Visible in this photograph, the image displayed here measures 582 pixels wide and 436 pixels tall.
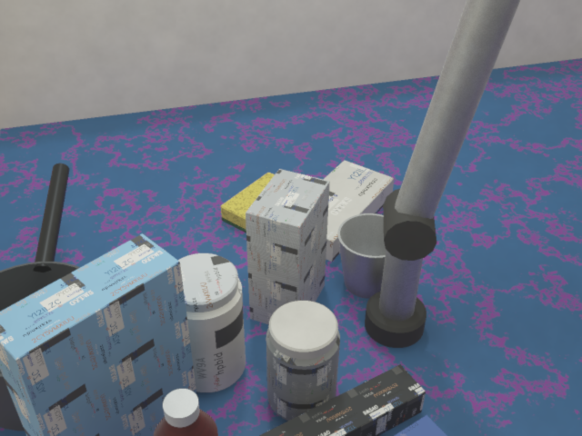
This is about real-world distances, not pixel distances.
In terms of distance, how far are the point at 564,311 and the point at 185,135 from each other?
2.250 feet

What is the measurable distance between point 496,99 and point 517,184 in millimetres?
285

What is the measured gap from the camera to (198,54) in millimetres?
1237

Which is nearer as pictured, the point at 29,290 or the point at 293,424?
the point at 293,424

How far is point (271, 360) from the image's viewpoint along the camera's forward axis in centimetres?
70.3

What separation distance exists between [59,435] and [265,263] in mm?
294

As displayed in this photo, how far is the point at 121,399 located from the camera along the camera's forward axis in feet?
2.131

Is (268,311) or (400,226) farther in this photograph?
(268,311)

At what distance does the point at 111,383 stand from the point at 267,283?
24.4 centimetres

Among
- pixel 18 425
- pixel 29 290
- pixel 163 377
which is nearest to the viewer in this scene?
pixel 163 377

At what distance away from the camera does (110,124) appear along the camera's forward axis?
1.239 m

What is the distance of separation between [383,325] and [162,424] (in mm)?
316

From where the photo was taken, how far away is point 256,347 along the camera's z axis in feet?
2.727

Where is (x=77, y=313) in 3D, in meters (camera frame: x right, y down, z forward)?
(-0.177, 0.080, 0.569)

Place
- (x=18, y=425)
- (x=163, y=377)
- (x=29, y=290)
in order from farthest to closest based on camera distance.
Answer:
(x=29, y=290)
(x=18, y=425)
(x=163, y=377)

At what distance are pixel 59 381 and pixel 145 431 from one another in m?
0.157

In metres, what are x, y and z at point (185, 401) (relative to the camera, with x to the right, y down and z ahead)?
(-0.090, 0.156, 0.583)

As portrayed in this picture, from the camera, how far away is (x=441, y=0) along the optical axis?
1.299 m

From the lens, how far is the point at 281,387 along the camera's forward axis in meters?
0.713

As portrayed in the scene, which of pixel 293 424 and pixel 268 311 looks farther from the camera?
pixel 268 311

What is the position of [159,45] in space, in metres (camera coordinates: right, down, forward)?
(-0.232, -0.304, 1.209)

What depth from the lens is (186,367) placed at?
705 mm

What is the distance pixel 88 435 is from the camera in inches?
25.13
